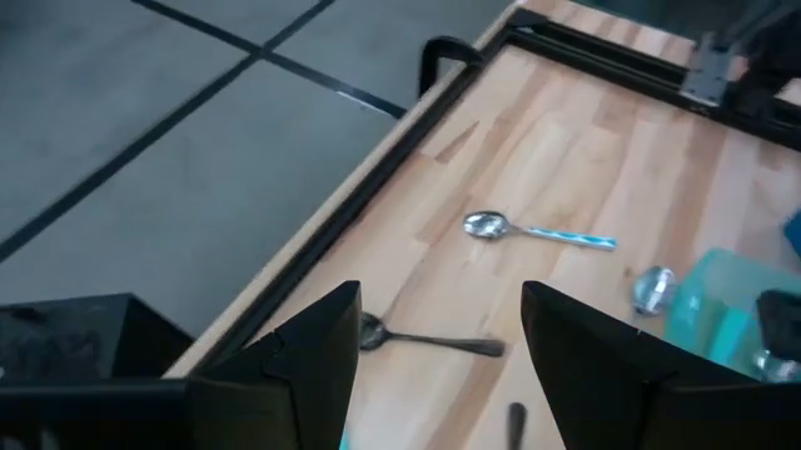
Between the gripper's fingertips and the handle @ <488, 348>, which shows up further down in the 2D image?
The handle @ <488, 348> is further down in the 2D image.
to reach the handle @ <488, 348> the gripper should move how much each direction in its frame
0.073 metres to the right, 0.195 metres down and 0.244 metres forward, gripper frame.
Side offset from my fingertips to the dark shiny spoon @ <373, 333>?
Just about 0.042 metres to the left.
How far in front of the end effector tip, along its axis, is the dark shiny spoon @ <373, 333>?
0.243 metres.
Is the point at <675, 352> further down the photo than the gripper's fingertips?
Yes.
